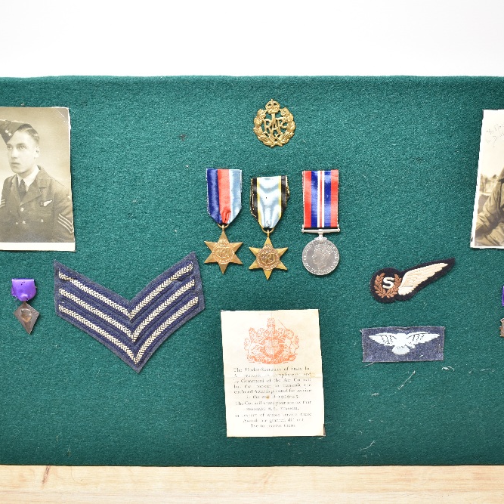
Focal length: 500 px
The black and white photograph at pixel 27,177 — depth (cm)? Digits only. 47.8
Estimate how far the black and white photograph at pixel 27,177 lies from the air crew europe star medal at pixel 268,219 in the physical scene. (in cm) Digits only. 23.3
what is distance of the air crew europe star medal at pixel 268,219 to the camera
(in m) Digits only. 0.477
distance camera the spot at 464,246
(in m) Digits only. 0.490
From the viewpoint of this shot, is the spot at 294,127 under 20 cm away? Nope.
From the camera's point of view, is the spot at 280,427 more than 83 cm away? Nope.
